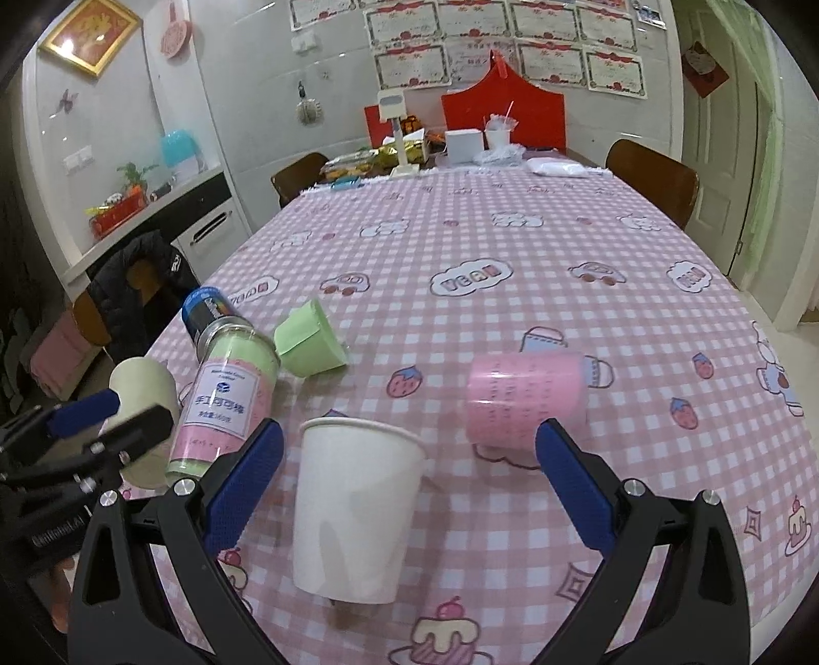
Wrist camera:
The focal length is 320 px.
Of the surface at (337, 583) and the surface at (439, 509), the surface at (439, 509) is lower.
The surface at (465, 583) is 0.0 cm above the table.
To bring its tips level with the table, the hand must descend 8.0 cm.
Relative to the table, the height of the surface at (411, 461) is 5.0 cm.
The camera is 19.3 cm above the table.
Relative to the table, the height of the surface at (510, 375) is 5.6 cm.
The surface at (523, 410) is 5.0 cm above the table.
